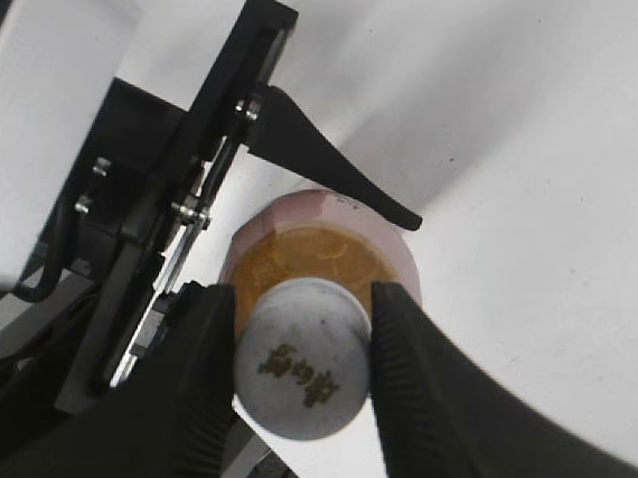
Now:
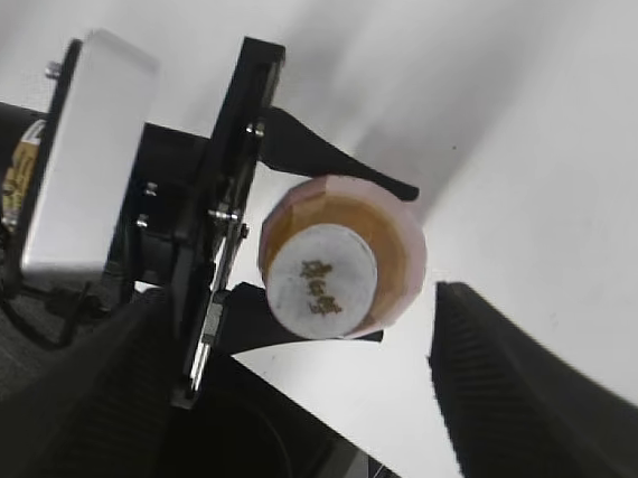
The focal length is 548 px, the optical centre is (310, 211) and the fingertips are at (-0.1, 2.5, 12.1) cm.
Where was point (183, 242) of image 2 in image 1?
[130, 240]
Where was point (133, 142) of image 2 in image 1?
[86, 124]
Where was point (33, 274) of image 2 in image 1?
out of view
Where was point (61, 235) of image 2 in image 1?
out of view
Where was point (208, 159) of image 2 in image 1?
[181, 139]
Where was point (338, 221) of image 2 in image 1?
[331, 270]
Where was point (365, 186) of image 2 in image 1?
[367, 217]
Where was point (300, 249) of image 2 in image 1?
[281, 321]
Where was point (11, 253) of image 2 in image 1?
out of view
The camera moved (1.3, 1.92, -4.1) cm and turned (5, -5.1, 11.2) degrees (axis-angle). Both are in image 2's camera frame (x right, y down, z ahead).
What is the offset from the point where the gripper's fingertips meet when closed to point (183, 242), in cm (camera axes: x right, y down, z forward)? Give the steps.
In image 1: (130, 240)
Lens distortion: small
Without the rotation = (130, 240) rotated by (-5, 5.1, -11.2) degrees = (194, 316)
Parallax in y = 316 - 242 = 74 px
Pixels from centre = 316 - 211 = 105 px
Depth = (focal length × move down - pixels from centre × move ahead) / parallax = (548 × 1.92 - 105 × (-4.1)) / 74 = (1052.16 - (-430.5)) / 74 = 1482.66 / 74 = 20.0 cm
Right of the camera = (x - centre x) × depth / focal length = (183 - 310) × 20.0 / 548 = -4.6 cm
Down from the camera = (y - centre y) × depth / focal length = (242 - 211) × 20.0 / 548 = 1.1 cm
Offset = (right, down, depth) - fingertips = (-4.6, 1.1, 20.0) - (-0.1, 2.5, 12.1) = (-4.5, -1.4, 7.9) cm
Is that point where the fingertips would close? no
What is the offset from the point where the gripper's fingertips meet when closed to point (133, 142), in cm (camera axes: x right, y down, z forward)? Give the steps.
In image 1: (86, 124)
Lens distortion: small
Without the rotation = (86, 124) rotated by (-5, 5.1, -11.2) degrees = (135, 213)
Parallax in y = 213 - 142 = 71 px
Pixels from centre = 213 - 211 = 2 px
Depth = (focal length × move down - pixels from centre × move ahead) / parallax = (548 × 1.92 - 2 × (-4.1)) / 71 = (1052.16 - (-8.2)) / 71 = 1060.36 / 71 = 14.9 cm
Right of the camera = (x - centre x) × depth / focal length = (133 - 310) × 14.9 / 548 = -4.8 cm
Down from the camera = (y - centre y) × depth / focal length = (142 - 211) × 14.9 / 548 = -1.9 cm
Offset = (right, down, depth) - fingertips = (-4.8, -1.9, 14.9) - (-0.1, 2.5, 12.1) = (-4.7, -4.4, 2.8) cm
Is that point where the fingertips would close? no
